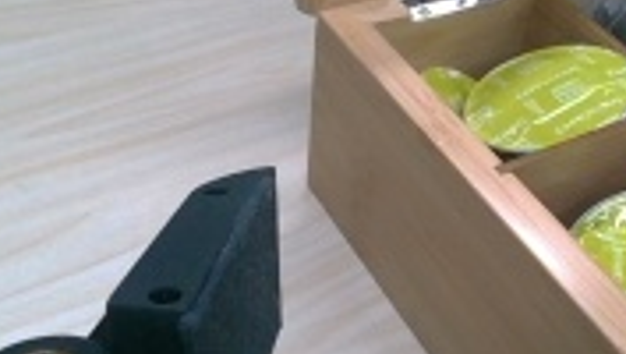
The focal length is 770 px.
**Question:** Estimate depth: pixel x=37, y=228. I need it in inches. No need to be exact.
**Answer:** 11 in from the camera.

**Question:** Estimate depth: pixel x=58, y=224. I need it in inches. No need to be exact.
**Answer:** 11 in from the camera.

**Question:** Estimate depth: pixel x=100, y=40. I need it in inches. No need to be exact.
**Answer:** 14 in from the camera.

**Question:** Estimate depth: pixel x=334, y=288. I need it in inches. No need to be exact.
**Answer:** 10 in from the camera.

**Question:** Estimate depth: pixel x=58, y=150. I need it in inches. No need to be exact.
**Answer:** 12 in from the camera.

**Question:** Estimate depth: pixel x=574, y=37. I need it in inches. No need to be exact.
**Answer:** 10 in from the camera.

